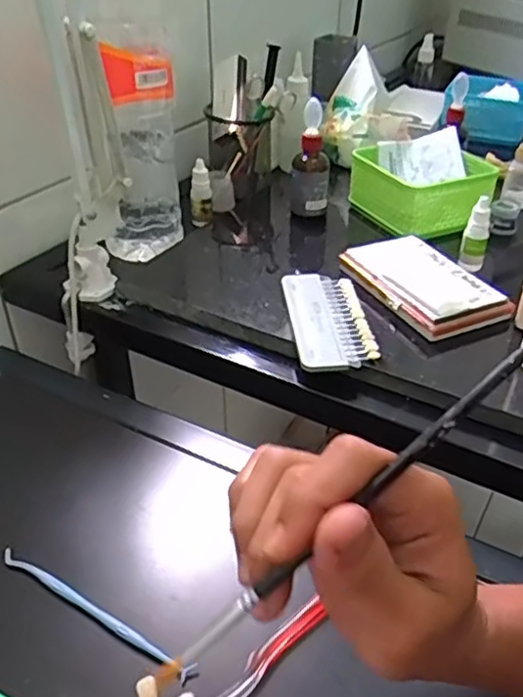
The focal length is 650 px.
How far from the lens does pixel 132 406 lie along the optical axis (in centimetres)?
59.4

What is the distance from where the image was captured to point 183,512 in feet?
1.783

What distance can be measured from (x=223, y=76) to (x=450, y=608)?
0.786 meters

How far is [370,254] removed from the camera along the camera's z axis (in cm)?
64.5

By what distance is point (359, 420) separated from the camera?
52.8 cm

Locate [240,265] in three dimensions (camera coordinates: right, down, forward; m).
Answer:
(-0.029, -0.119, 0.946)

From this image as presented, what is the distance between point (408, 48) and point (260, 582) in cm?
160.9

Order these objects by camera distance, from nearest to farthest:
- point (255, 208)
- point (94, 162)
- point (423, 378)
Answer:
point (423, 378) < point (94, 162) < point (255, 208)

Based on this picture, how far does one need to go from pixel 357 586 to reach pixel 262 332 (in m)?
0.373

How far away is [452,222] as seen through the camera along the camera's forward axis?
73.9 centimetres

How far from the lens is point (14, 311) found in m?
0.713

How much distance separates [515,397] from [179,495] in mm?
291

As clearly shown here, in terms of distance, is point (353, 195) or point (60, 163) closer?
point (60, 163)

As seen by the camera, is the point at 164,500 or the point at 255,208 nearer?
the point at 164,500

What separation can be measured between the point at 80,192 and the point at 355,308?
273 millimetres

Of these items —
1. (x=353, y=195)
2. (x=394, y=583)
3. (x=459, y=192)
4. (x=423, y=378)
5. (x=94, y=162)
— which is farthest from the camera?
(x=353, y=195)

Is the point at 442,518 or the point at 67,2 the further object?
the point at 67,2

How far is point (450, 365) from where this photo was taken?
0.547 m

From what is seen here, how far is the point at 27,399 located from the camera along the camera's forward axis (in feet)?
1.985

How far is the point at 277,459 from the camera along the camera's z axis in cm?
27.0

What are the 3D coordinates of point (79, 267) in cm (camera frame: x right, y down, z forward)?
(-17.3, -7.7, 64.0)

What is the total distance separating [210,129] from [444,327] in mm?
448

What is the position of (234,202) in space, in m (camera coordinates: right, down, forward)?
(-0.034, -0.187, 0.856)
